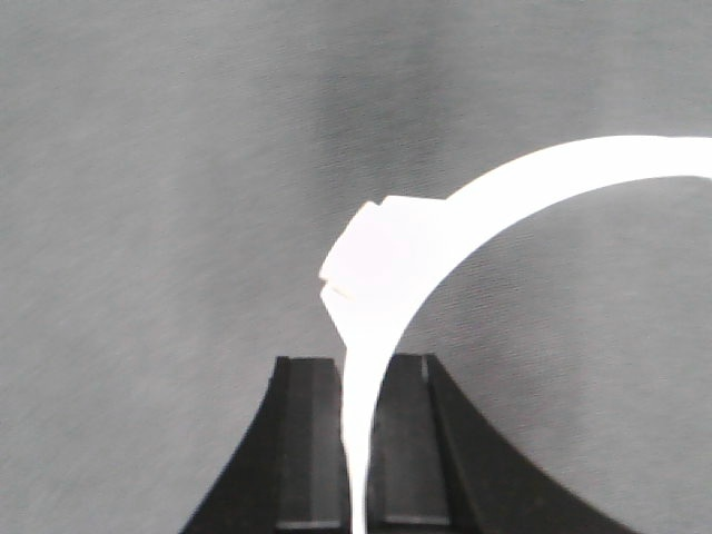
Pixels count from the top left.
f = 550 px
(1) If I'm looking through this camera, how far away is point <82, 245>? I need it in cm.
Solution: 25.1
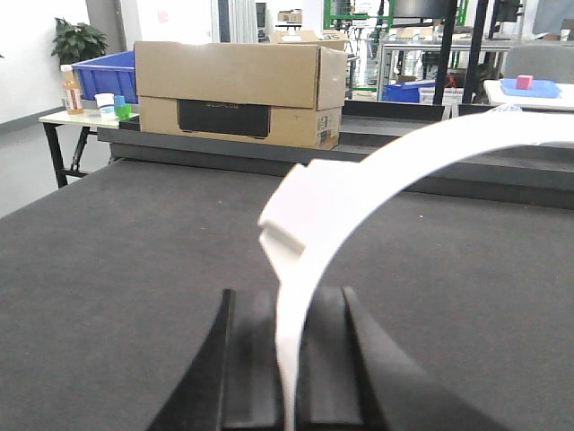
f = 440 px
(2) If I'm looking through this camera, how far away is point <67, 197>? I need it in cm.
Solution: 94.7
